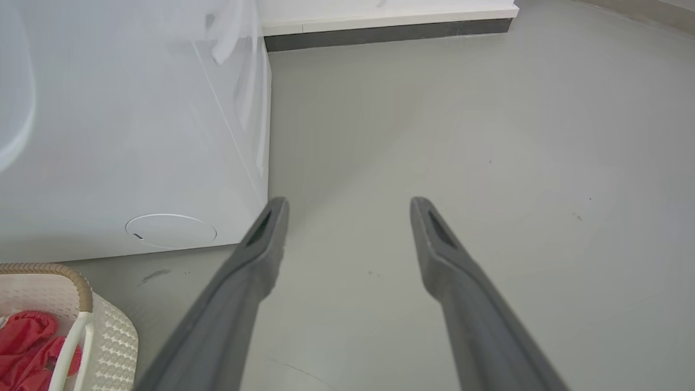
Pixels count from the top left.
**Question:** Compute the depth of the dark skirting strip at pixel (396,32) in camera coordinates. Use meters. Roughly is fine.
**Answer:** 0.83 meters

**Question:** how much behind the surface at (83,33) is the surface at (165,92)
Use meters. Roughly is fine.
**Answer:** 0.05 meters

**Question:** The surface at (53,29) or the surface at (312,181), farther from camera?
**Answer:** The surface at (312,181)

